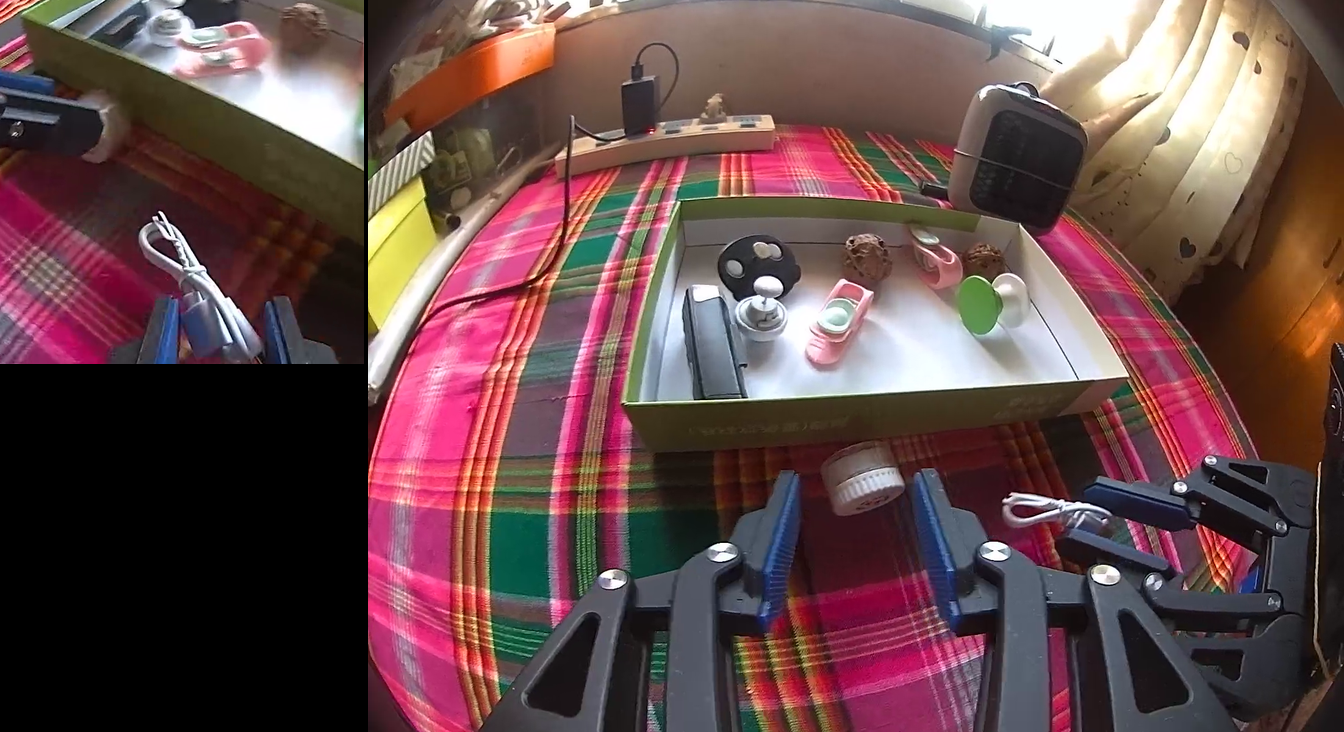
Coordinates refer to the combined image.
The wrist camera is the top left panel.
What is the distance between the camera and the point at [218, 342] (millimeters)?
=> about 107mm
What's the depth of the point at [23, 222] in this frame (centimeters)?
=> about 16.1cm
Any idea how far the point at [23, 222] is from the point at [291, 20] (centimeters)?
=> about 17.1cm
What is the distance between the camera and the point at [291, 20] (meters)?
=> about 0.216m
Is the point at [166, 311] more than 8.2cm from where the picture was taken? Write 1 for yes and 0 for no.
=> 1
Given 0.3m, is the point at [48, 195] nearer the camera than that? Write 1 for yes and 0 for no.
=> 1
